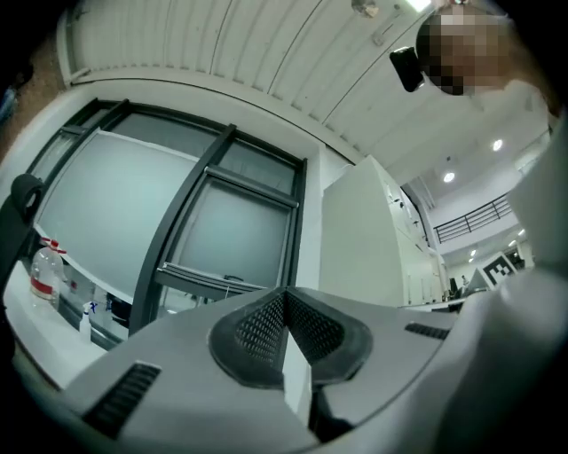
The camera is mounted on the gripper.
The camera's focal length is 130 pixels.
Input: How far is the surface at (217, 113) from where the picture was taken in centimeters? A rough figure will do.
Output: 113 cm
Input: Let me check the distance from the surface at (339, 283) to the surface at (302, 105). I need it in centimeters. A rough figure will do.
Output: 179 cm
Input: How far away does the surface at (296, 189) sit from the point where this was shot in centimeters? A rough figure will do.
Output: 143 cm
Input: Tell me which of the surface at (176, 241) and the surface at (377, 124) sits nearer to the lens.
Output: the surface at (176, 241)
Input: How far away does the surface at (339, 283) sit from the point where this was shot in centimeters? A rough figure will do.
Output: 55 cm
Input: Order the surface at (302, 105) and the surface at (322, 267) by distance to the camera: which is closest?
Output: the surface at (322, 267)
